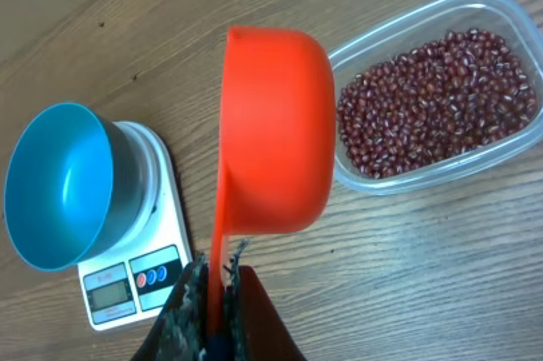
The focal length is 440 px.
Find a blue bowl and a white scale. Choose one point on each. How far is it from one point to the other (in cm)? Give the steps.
Blue bowl: at (71, 178), depth ~ 50.7 cm
White scale: at (129, 277), depth ~ 46.5 cm
Difference in the image plane ~ 12.7 cm
Depth difference = 50.7 - 46.5 = 4.2 cm
Distance = sqrt(difference in the image plane**2 + depth difference**2) = sqrt(12.7**2 + 4.2**2) = 13.4 cm
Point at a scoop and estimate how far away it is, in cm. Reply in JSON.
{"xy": [277, 116], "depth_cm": 9.2}
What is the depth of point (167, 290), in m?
0.439
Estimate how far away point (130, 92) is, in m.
0.548
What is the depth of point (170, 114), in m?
0.506
